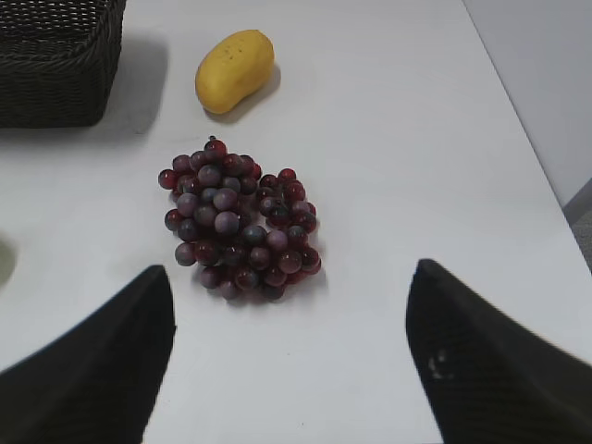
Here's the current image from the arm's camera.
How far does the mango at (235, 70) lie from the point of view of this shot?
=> Around 45.1 centimetres.
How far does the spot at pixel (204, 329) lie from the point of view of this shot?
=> Around 34.8 centimetres.
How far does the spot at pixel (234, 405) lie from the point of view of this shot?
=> Around 31.8 centimetres.
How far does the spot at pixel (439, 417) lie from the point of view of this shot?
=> Around 10.5 centimetres.
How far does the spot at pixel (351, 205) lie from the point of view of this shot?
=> Around 42.0 centimetres.
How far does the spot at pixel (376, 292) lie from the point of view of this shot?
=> Around 37.0 centimetres.
